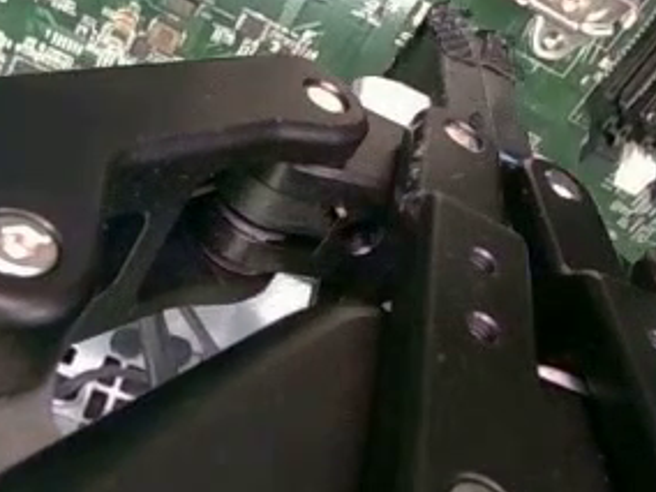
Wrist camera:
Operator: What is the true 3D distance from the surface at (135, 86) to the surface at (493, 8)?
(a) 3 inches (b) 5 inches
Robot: (b) 5 inches
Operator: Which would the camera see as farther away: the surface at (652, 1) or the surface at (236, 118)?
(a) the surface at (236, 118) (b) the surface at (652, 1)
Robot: (b) the surface at (652, 1)
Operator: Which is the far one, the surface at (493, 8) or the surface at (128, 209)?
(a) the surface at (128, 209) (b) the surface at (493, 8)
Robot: (b) the surface at (493, 8)
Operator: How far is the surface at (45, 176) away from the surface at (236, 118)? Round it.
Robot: 1 inch
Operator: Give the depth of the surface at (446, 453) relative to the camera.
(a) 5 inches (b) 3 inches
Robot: (b) 3 inches
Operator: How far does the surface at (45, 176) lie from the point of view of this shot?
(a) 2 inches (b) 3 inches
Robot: (b) 3 inches
